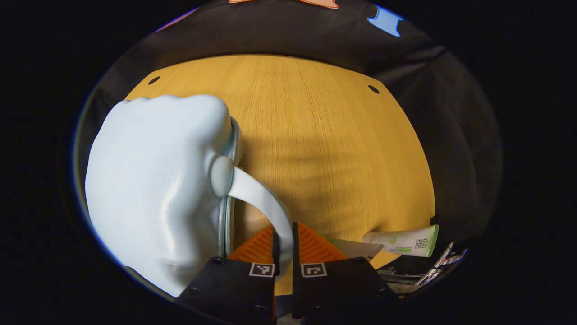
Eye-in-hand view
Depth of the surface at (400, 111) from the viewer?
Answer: 40.4 cm
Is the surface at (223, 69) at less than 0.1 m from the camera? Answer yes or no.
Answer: no
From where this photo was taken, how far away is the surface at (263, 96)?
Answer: 28.1 cm
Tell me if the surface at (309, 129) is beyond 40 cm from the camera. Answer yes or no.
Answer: no
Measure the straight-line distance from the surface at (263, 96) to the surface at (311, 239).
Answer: 30.8 cm
